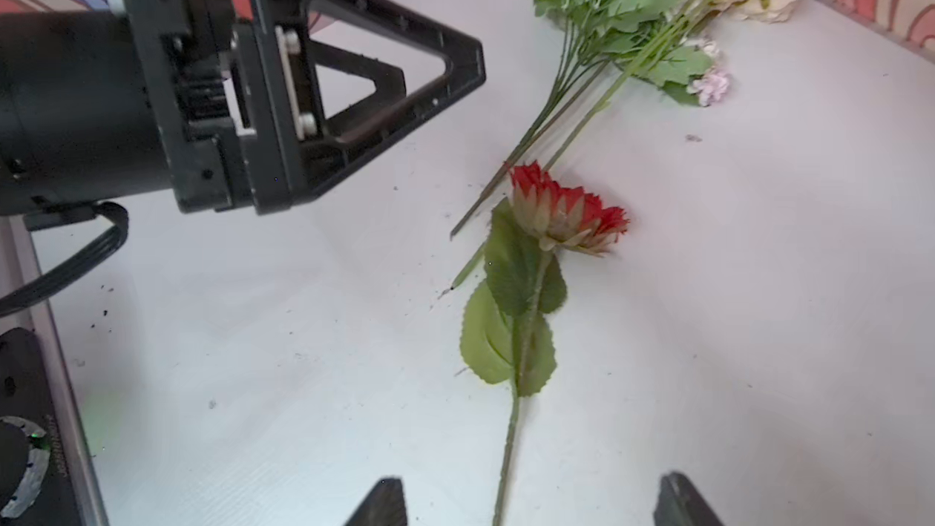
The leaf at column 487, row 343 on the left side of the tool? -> Yes
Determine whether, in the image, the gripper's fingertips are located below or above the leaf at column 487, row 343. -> Below
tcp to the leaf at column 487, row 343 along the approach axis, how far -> 0.187 metres
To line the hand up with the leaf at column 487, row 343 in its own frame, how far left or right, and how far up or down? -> Left: 0.024 metres, then down: 0.122 metres
